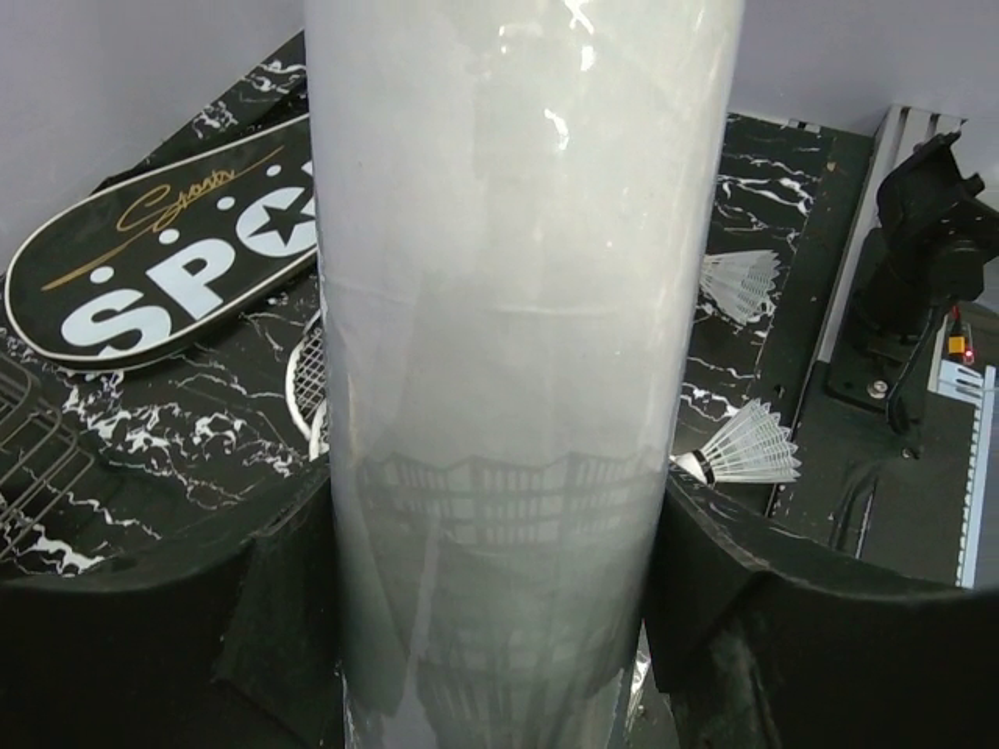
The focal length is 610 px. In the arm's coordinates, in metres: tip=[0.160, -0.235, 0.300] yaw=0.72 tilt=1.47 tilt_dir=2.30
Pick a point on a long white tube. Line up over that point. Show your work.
Long white tube: pixel (515, 152)
Going straight down, the gripper lands at: (494, 459)
Offset right in the image ≈ 0.009 m
Offset up in the image ≈ -0.004 m
Image right, in the arm's axes = (cos(yaw), sin(yaw)) = (cos(0.72), sin(0.72)) = (0.752, 0.659)
Image up, in the arm's axes = (-sin(yaw), cos(yaw)) = (-0.659, 0.752)
Move = offset right * image right + offset up * image up = 0.009 * (0.752, 0.659) + (-0.004) * (-0.659, 0.752) = (0.009, 0.003) m
Goal = tip + move = (0.160, -0.235) + (0.009, 0.003) = (0.169, -0.232) m
Length of the move = sqrt(0.009^2 + 0.003^2) = 0.009 m
Lined up before the move (within 0.02 m)? 0.009 < 0.02, so yes
